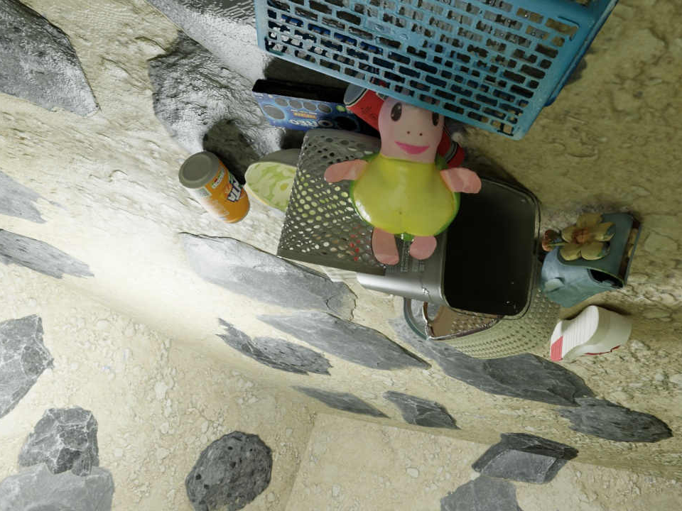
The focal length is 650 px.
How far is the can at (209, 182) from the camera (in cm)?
119.5
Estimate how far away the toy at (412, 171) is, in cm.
81.1
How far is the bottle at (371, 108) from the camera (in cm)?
84.8
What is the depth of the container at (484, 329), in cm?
115.0
